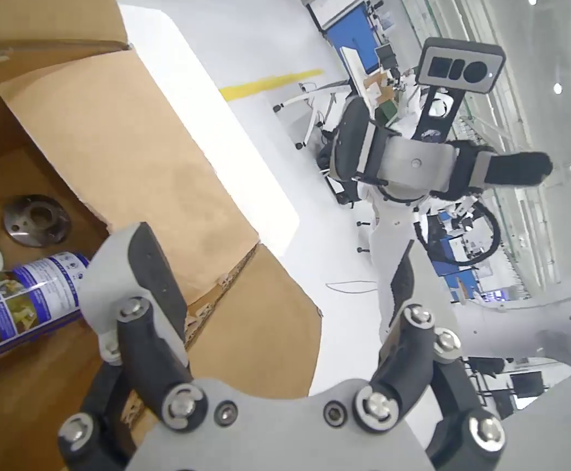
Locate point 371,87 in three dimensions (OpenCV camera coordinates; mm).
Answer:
(696, -1208, 2082)

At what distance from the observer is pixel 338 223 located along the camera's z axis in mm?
2673

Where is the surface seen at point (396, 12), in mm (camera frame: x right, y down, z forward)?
(2464, -4966, 5491)

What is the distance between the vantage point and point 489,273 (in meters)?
5.434

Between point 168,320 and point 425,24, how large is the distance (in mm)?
8001

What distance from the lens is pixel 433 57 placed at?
21.6 centimetres

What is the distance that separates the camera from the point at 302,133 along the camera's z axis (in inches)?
106.36

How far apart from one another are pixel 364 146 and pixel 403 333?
0.160 meters

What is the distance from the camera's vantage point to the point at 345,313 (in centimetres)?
215.4

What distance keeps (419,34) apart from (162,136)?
25.642 feet

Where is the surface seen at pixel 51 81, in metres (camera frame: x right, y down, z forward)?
(-0.182, -0.119, 0.185)

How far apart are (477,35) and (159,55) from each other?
7576mm

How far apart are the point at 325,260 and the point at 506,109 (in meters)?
6.629

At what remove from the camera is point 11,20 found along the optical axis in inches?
5.72

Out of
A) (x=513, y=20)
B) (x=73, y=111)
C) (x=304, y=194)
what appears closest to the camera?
(x=73, y=111)

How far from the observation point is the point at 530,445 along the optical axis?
251 mm

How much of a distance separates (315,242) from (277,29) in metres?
2.889

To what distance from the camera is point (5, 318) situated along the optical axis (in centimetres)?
17.7

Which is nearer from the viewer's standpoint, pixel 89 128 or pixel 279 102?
pixel 89 128

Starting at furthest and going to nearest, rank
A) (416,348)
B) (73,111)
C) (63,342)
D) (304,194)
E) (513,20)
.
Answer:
(513,20) > (304,194) > (63,342) > (73,111) > (416,348)

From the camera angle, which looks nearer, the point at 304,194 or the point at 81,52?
the point at 81,52

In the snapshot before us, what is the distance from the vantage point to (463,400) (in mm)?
71

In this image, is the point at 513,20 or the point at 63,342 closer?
the point at 63,342
